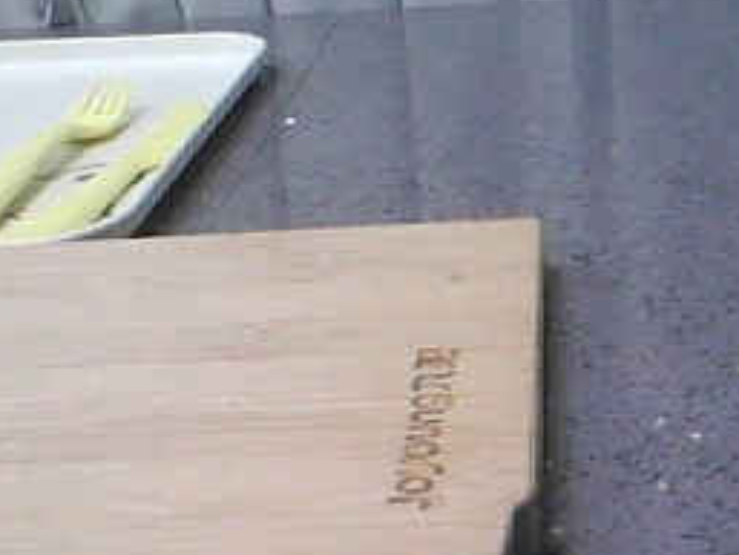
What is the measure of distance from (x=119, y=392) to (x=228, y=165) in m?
0.218

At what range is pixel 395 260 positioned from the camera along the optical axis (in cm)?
39.0

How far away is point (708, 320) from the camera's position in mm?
375

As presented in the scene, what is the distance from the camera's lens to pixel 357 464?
0.292 meters

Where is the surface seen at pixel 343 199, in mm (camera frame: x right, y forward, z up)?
(-9, 494, 27)

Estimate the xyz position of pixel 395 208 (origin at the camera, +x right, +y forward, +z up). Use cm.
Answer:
(0.9, 48.0, 2.3)

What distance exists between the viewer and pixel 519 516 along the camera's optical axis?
0.247 metres

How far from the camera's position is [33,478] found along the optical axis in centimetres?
30.1

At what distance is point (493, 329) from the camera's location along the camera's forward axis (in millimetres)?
343

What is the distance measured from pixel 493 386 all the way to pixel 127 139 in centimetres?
29.2

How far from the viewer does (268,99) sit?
0.621m

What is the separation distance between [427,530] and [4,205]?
273 mm

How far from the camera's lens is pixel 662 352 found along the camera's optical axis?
360mm

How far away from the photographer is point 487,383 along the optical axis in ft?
1.041

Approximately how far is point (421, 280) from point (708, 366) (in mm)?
79

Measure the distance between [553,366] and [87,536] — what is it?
133 mm

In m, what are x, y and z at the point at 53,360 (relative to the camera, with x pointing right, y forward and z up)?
(-0.077, 0.354, -0.021)
